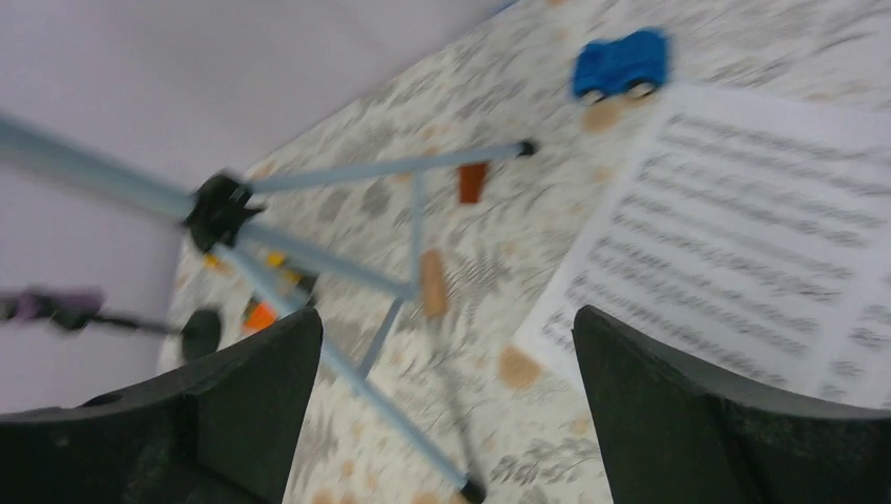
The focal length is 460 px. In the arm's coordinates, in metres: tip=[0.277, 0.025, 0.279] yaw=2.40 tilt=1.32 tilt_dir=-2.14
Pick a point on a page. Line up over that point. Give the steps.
Page: pixel (728, 254)
Where the gripper would land: (653, 388)
Offset right in the image ≈ 0.073 m
Offset up in the image ≈ 0.097 m
Image right, in the arm's axes = (cos(yaw), sin(yaw)) = (cos(2.40), sin(2.40)) = (-0.737, 0.675)
Image up, in the arm's axes = (-sin(yaw), cos(yaw)) = (-0.675, -0.737)
Move = offset right * image right + offset up * image up = 0.073 * (-0.737, 0.675) + 0.097 * (-0.675, -0.737) = (-0.119, -0.022) m
New position = tip + move = (0.277, 0.025) + (-0.119, -0.022) = (0.158, 0.003) m
Distance to move = sqrt((-0.119)^2 + (-0.022)^2) = 0.121 m
Already lined up (within 0.02 m)? 0.121 >= 0.02, so no
